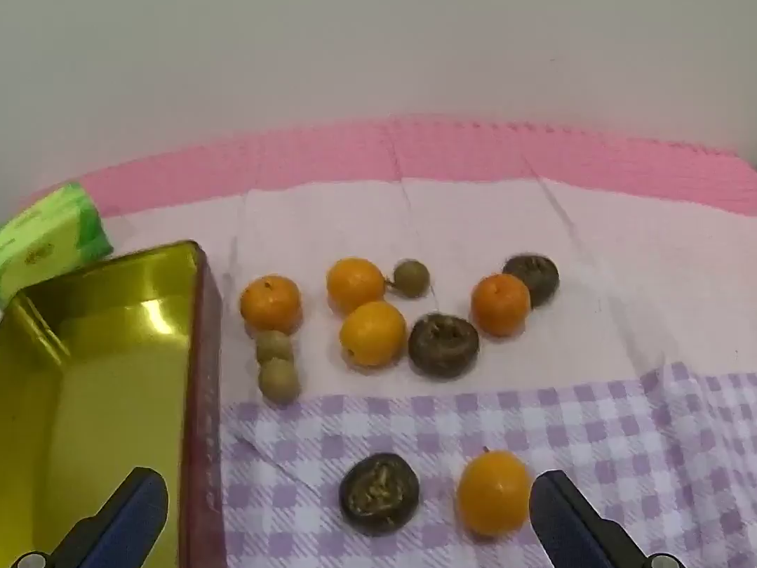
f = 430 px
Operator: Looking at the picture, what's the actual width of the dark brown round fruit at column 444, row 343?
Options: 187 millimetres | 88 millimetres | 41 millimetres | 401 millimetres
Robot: 41 millimetres
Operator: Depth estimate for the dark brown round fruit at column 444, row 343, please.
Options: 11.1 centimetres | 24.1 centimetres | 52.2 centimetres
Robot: 24.1 centimetres
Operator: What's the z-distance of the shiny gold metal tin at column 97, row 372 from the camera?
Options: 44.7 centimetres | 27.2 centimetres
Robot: 27.2 centimetres
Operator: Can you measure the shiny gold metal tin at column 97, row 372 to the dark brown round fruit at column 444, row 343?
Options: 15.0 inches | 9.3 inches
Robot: 9.3 inches
